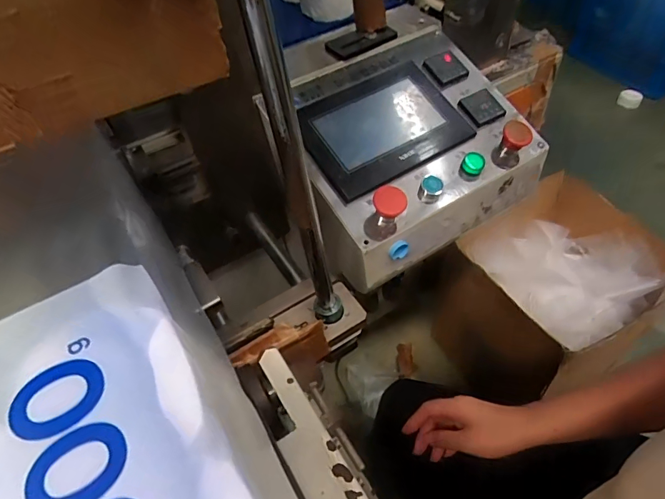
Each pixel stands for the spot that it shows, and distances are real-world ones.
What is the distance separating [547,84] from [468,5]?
269mm

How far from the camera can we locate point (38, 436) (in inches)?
7.84

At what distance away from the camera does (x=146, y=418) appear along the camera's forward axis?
0.198m

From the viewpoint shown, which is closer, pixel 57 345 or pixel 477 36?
pixel 57 345

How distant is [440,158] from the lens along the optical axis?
0.562 metres

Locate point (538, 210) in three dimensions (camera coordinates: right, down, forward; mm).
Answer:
(488, -91, 993)

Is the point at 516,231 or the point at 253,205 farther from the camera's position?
the point at 516,231

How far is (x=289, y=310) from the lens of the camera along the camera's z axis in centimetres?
53.5

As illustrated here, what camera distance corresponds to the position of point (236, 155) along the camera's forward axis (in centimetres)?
62.4

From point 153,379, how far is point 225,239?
1.670 ft

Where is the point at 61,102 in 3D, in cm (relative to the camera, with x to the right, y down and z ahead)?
(-12.0, -6.6, 21.5)

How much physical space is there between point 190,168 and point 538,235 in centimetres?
80.7

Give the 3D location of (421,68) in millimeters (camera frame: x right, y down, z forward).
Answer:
(128, -257, 628)

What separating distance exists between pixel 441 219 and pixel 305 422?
1.032 ft

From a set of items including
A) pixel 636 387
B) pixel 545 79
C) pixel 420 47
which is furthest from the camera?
pixel 545 79

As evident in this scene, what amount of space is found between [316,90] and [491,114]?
0.239 m

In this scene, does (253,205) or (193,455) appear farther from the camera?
(253,205)

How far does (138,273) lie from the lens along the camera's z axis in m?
0.251

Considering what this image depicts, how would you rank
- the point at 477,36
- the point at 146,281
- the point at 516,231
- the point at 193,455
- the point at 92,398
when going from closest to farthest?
the point at 193,455, the point at 92,398, the point at 146,281, the point at 477,36, the point at 516,231

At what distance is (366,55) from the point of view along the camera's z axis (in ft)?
2.090

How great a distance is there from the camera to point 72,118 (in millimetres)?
220

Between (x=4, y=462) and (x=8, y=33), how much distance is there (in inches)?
6.87

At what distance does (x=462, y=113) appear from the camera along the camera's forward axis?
0.590 meters
